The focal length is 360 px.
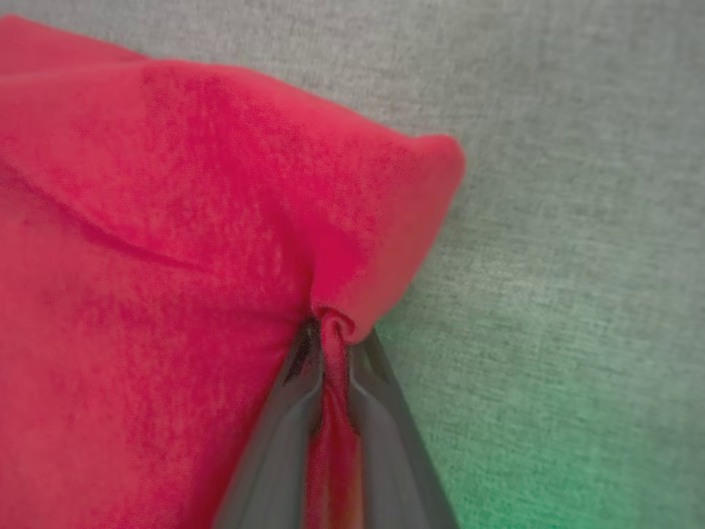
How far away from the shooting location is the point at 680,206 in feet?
0.259

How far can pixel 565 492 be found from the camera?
80 millimetres

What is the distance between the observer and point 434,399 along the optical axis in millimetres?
85

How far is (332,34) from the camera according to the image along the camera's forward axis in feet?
0.292

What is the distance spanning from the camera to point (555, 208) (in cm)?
8.2

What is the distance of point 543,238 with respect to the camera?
83 mm

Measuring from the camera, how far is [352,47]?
8.8 cm

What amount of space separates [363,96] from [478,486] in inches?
3.73

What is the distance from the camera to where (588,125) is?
0.082m

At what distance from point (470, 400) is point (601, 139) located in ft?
0.212

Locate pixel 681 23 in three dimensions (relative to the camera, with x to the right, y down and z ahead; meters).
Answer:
(0.075, -0.055, 0.082)

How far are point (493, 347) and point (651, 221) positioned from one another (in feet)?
0.140

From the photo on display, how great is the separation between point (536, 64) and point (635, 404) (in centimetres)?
7.8

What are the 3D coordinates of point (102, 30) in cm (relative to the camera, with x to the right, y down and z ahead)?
(-7.2, -6.8, 9.7)

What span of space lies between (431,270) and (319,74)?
56 millimetres

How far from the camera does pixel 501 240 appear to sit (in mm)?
84

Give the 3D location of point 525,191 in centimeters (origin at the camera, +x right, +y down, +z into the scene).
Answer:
(3.9, -1.6, 8.3)
